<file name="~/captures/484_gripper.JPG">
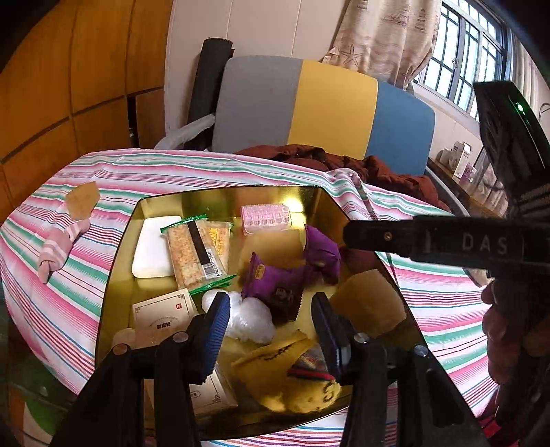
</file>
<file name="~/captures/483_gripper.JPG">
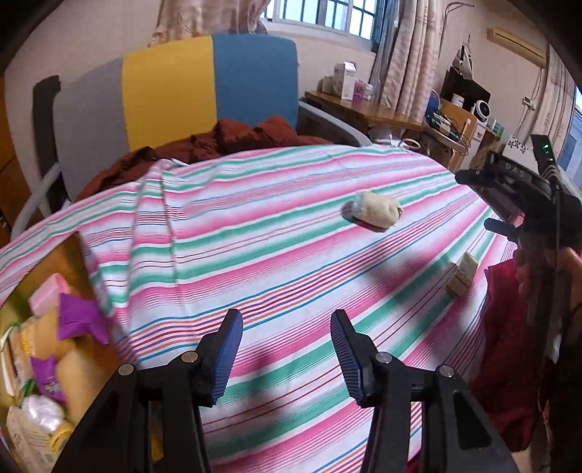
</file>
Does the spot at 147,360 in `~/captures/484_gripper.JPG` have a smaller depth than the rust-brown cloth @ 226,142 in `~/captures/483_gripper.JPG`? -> yep
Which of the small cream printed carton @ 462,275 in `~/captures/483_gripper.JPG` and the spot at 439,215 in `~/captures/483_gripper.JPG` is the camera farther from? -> the spot at 439,215 in `~/captures/483_gripper.JPG`
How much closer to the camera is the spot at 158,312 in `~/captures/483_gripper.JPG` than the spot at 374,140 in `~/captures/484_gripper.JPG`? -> 67.2 cm
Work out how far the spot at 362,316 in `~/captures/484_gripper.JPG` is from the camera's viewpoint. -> 15.8 cm
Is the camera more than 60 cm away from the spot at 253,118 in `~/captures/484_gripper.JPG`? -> yep
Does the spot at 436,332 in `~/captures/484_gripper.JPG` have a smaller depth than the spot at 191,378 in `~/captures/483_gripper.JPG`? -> nope
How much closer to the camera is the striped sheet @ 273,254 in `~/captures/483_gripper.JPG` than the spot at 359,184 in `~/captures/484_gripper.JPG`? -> 19.0 cm
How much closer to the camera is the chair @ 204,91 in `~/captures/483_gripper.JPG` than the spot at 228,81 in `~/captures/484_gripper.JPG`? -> 14.6 cm
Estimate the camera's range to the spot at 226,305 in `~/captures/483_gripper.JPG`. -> 21.9 cm
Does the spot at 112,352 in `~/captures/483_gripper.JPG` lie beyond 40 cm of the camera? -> nope
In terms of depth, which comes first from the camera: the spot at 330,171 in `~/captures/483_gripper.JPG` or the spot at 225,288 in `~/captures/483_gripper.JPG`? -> the spot at 225,288 in `~/captures/483_gripper.JPG`
